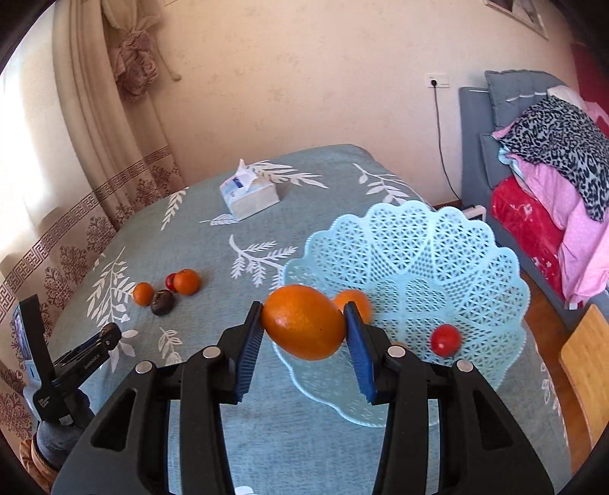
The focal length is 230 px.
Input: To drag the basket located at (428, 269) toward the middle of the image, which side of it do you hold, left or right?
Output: left
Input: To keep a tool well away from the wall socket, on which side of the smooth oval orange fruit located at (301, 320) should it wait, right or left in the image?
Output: left
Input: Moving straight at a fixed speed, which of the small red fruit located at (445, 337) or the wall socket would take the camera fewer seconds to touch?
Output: the small red fruit
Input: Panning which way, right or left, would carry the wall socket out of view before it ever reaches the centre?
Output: left
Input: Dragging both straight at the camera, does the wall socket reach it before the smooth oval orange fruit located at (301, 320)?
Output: no
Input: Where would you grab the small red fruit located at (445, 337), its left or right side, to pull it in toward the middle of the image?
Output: left
